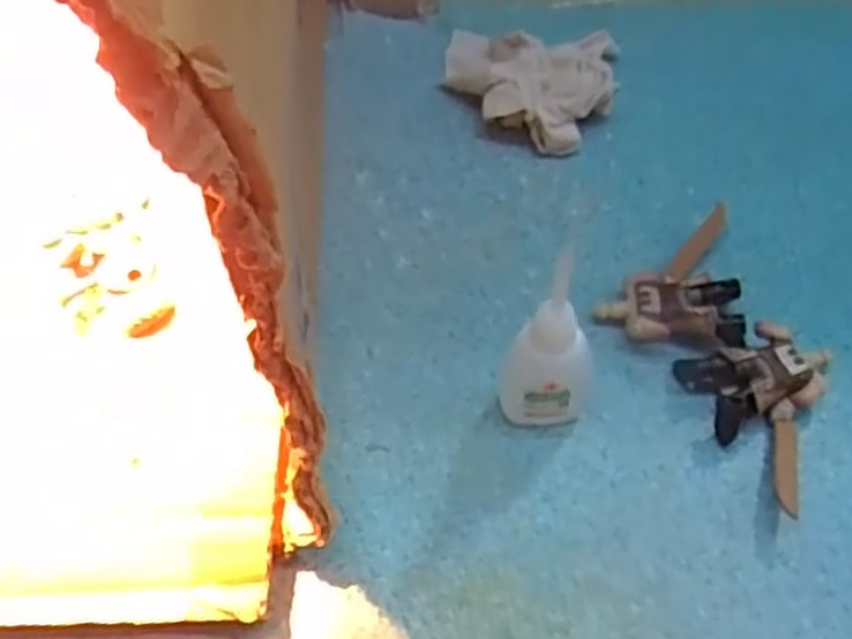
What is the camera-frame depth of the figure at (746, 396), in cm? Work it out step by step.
Edges: (672, 363), (798, 492)
Real size across the line of sight ≈ 7.0 cm
Apparent size = √((798 − 672)² + (492 − 363)²) = 180 px
Focal length ≈ 870 px
Distance = focal length × real size / apparent size = 870 × 7.0 / 180 = 33.8 cm
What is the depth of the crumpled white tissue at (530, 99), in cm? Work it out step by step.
Edges: (443, 83), (615, 84)
Real size across the line of sight ≈ 8.8 cm
Apparent size = √((615 − 443)² + (84 − 83)²) = 172 px
Distance = focal length × real size / apparent size = 870 × 8.8 / 172 = 44.5 cm
